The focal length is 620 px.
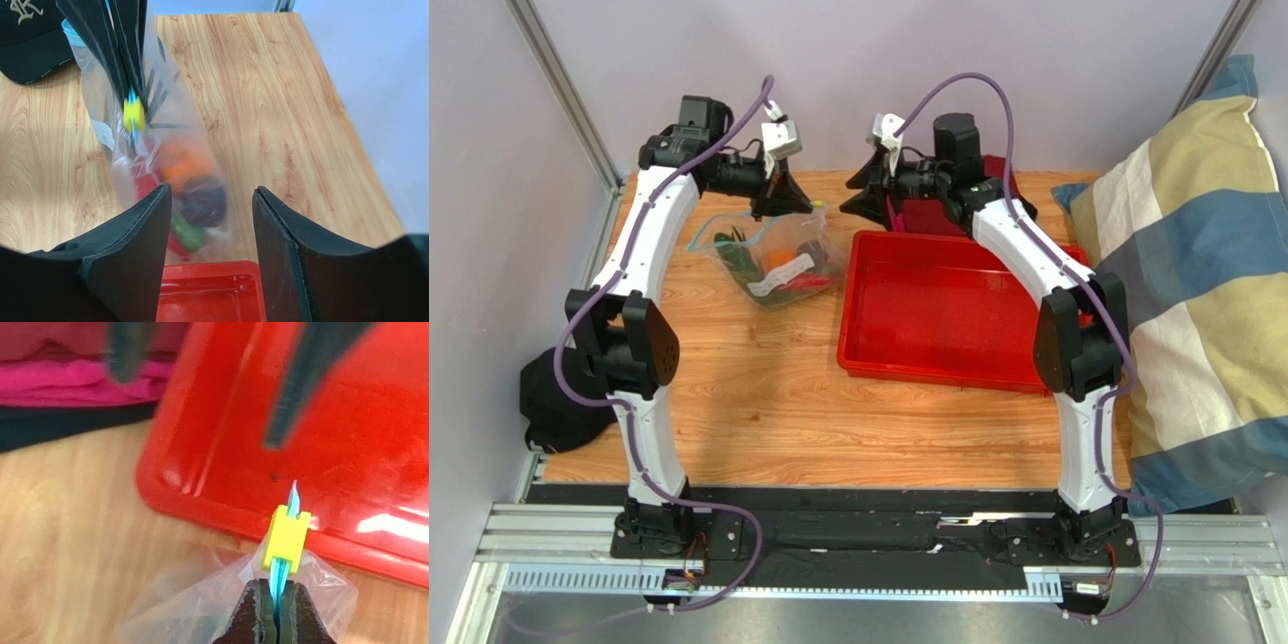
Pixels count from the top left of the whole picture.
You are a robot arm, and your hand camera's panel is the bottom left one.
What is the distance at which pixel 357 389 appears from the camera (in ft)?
1.436

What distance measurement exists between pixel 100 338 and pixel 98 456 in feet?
0.261

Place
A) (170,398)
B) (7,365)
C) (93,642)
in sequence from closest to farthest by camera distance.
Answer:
(170,398) < (93,642) < (7,365)

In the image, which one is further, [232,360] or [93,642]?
[232,360]

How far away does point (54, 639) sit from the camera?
0.404 meters

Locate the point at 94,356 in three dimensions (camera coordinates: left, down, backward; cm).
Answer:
(7.6, -8.1, -41.6)

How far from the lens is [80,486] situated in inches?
17.23

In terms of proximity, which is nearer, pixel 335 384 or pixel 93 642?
pixel 93 642

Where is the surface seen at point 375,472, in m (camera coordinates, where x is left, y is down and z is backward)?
(-0.110, -0.007, -0.414)

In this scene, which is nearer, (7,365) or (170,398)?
(170,398)

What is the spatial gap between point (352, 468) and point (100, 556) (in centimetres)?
17.8

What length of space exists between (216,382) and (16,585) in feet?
0.611

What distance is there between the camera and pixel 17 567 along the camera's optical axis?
0.423 meters

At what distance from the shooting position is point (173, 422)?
359mm

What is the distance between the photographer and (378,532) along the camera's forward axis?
40.0 cm

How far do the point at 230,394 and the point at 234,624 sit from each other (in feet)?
1.107

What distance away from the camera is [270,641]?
10.6cm

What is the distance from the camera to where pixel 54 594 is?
0.414 meters

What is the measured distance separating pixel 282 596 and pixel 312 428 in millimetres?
310

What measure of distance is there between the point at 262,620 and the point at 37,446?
363 millimetres

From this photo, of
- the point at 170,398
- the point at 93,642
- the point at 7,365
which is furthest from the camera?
the point at 7,365

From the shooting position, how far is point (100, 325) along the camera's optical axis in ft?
1.389

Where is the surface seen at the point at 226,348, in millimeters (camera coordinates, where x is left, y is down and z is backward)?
(-9, -86, -410)
